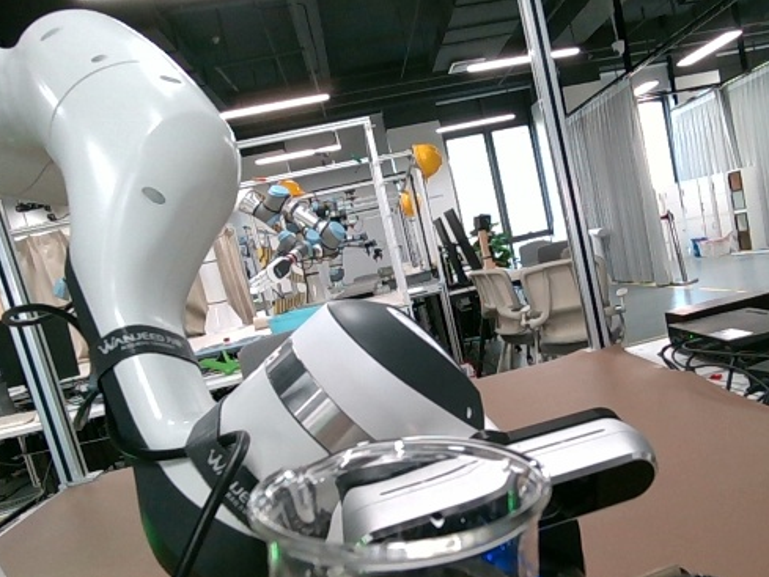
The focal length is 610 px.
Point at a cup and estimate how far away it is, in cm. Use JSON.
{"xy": [412, 519], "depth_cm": 12.5}
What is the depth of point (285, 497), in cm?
12.1
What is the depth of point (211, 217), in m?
0.451
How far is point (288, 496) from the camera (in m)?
0.122
